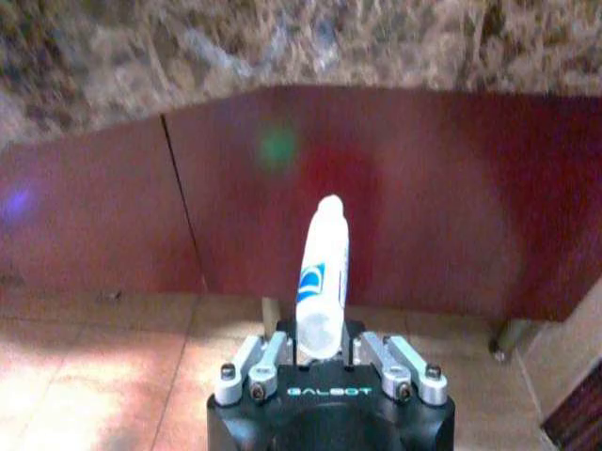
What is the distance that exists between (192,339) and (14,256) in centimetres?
39.8

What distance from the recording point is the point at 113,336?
2.674 feet

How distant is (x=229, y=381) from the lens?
0.12 m

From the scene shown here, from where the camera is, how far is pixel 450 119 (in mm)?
423

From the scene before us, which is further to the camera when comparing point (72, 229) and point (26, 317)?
point (26, 317)

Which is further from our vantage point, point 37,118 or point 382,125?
point 382,125

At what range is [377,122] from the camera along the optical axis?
1.420 ft

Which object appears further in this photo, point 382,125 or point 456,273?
point 456,273

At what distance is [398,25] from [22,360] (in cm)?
101.3

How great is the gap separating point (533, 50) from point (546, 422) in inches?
27.34

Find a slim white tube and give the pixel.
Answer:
(322, 272)

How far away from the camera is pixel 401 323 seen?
85.4 centimetres

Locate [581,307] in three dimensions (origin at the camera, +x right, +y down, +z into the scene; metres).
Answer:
(0.565, 0.115, 0.618)

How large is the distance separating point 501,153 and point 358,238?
23.7 centimetres

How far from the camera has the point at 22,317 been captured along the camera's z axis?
32.95 inches

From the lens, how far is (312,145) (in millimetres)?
459

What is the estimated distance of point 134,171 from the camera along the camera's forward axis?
504 millimetres

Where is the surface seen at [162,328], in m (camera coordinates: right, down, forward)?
(-0.388, 0.197, 0.834)
